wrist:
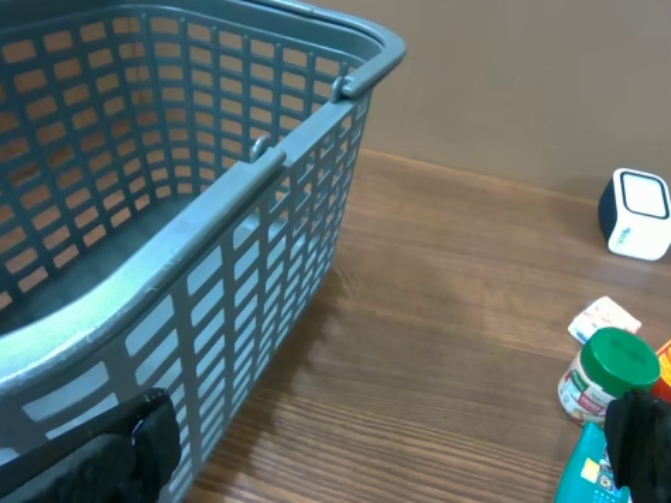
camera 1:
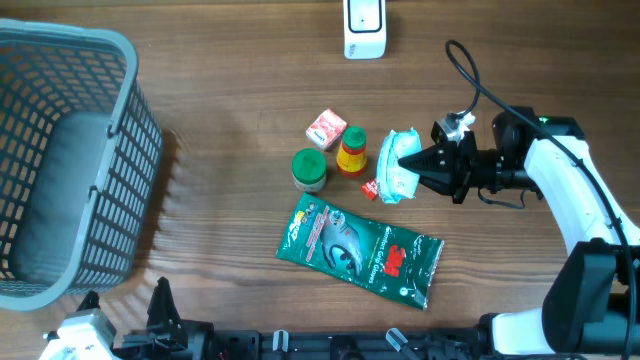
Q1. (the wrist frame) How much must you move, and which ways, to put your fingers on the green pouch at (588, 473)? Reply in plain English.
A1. Travel 16.4 cm to the right, 27.7 cm down and 20.0 cm forward.

